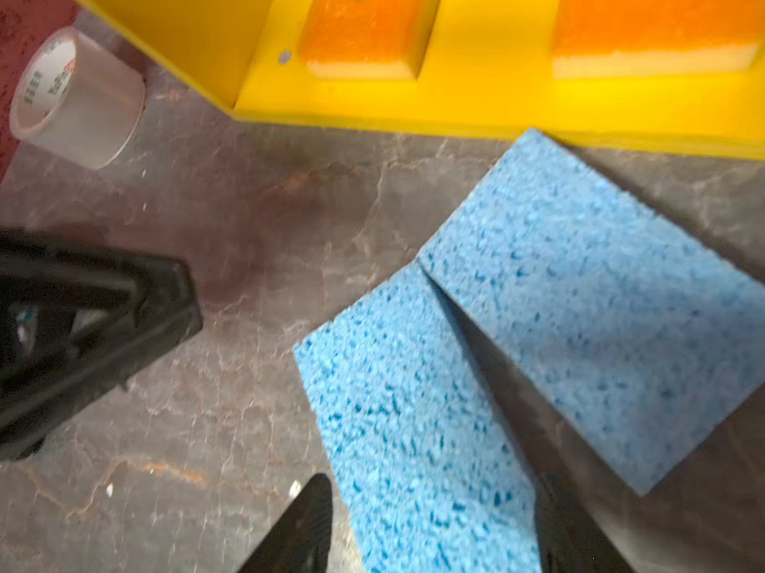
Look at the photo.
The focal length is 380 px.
[INFO] gripper nearer the outer orange sponge located at (654, 16) vs the blue sponge located at (643, 335): the blue sponge
